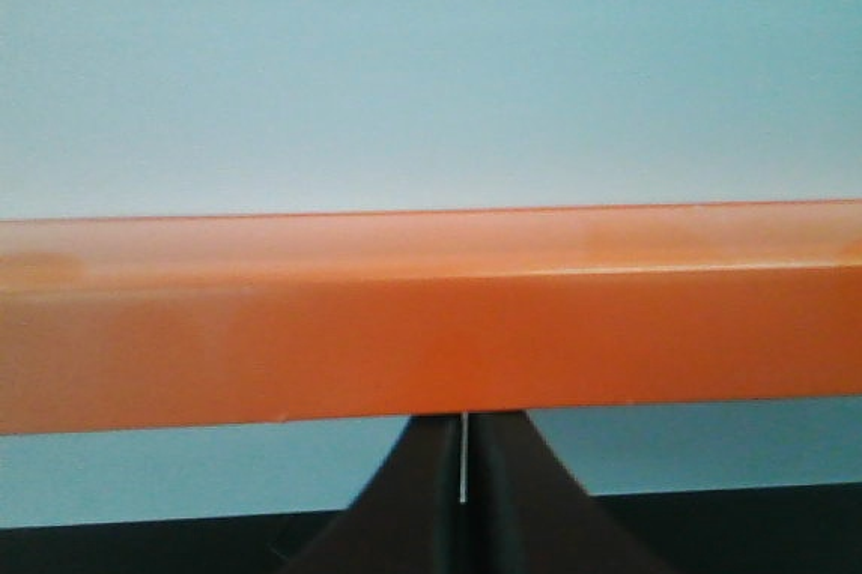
Can you tell me the distance from the gripper's fingers to the orange bar? 0.052 meters.
